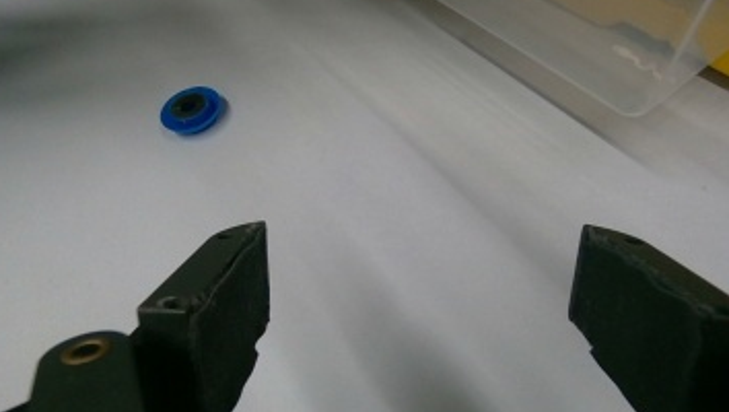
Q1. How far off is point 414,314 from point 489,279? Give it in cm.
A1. 2.9 cm

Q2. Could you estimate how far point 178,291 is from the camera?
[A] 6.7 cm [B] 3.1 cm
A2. A

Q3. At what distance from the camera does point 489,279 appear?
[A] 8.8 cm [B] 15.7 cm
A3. B

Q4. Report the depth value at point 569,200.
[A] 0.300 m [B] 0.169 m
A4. B

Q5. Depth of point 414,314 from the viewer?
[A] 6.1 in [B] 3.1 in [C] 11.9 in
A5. A

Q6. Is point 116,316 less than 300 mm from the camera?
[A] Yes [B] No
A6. A

